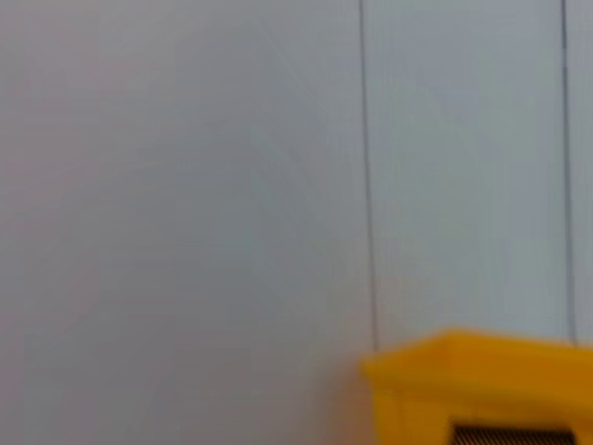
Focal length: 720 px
Q1. need distance the spot at (243, 330) to the yellow bin @ (515, 392)
(Unit: centimetres) Digits only.
A1. 18.6

Q2. need distance the spot at (30, 395) to the spot at (471, 224)
(Unit: centimetres) Digits only.
A2. 48.3

Q3. need distance the spot at (117, 288) to the spot at (388, 224)
(Unit: centimetres) Digits only.
A3. 28.1

Q4. need distance the spot at (34, 270) to the spot at (199, 204)
(Unit: centimetres) Digits only.
A4. 12.0

Q5. Which object has the greater depth, the yellow bin @ (515, 392) or the spot at (30, 395)?
A5. yellow bin @ (515, 392)

